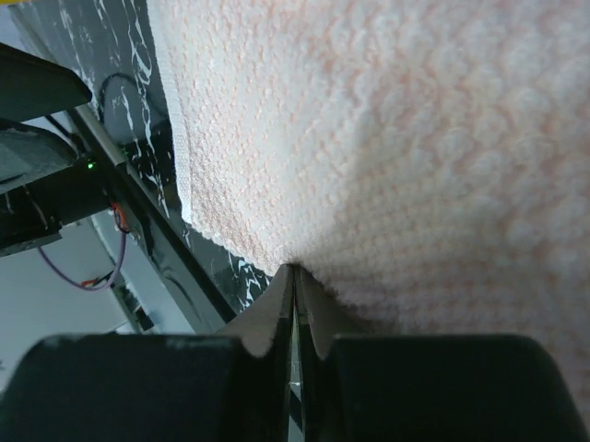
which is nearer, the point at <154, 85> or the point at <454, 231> point at <454, 231>
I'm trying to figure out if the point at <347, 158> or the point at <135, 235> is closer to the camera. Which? point at <347, 158>
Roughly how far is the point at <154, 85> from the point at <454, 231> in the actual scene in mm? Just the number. 183
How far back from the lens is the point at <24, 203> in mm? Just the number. 339
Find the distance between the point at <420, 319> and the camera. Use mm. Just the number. 104
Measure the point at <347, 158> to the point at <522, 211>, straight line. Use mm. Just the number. 43
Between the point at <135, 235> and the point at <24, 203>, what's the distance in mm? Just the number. 108
